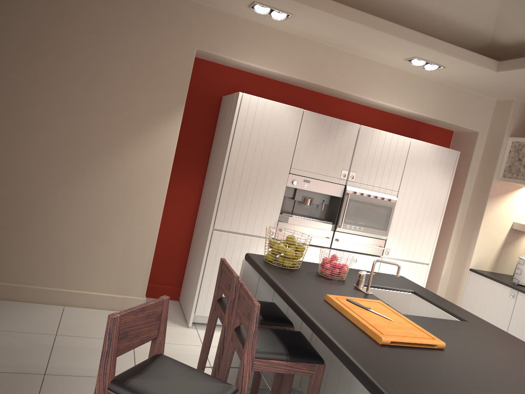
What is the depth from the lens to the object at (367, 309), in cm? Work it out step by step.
Edge pixels: (346, 299), (393, 320)
Actual size parallel to the image plane ≈ 28.1 cm
Size in the image = √((393 − 346)² + (320 − 299)²) = 51 px
Focal length ≈ 450 px
Depth = focal length × actual size ÷ size in the image = 450 × 28.1 ÷ 51 = 247.9 cm
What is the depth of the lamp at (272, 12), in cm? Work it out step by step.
Edge pixels: (250, 5), (287, 18)
Actual size parallel to the image plane ≈ 34.5 cm
Size in the image = √((287 − 250)² + (18 − 5)²) = 39 px
Depth = focal length × actual size ÷ size in the image = 450 × 34.5 ÷ 39 = 398.1 cm
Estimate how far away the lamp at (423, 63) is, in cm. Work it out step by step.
Edge pixels: (406, 59), (444, 67)
Actual size parallel to the image plane ≈ 38.9 cm
Size in the image = √((444 − 406)² + (67 − 59)²) = 39 px
Depth = focal length × actual size ÷ size in the image = 450 × 38.9 ÷ 39 = 448.8 cm
